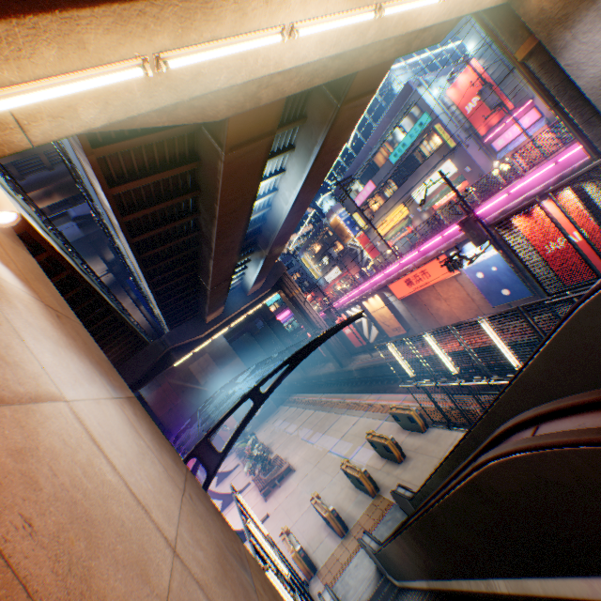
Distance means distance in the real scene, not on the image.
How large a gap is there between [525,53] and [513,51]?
0.46 metres

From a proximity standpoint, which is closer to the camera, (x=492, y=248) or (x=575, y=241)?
(x=575, y=241)

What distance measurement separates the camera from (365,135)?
6469cm

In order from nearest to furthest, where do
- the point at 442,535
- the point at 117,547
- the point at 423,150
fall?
the point at 117,547, the point at 442,535, the point at 423,150

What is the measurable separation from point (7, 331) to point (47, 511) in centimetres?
158

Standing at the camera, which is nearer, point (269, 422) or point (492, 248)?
point (492, 248)

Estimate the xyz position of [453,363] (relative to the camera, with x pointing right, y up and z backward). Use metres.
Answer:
(5.98, -2.49, -11.78)

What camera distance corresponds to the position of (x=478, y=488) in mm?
2441

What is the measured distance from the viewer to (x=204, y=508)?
418cm

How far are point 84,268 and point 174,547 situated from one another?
17412mm

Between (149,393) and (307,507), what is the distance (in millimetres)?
29148

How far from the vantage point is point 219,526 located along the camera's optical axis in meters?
4.27

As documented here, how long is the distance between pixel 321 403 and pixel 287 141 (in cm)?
2424

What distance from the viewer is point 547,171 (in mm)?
14102

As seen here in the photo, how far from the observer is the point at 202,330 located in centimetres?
3209

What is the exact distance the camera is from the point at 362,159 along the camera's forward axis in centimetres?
3434

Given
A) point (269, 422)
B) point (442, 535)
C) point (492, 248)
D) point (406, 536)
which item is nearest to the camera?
point (442, 535)

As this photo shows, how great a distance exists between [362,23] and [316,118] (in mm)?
7055

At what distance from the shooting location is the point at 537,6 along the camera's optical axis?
31.3ft

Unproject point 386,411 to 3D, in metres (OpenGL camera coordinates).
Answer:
(5.59, -7.24, -19.55)

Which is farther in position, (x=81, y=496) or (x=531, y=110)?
(x=531, y=110)

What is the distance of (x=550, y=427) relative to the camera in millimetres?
1843

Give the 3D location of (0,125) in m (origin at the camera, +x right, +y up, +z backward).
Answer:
(-3.61, 2.10, -3.61)
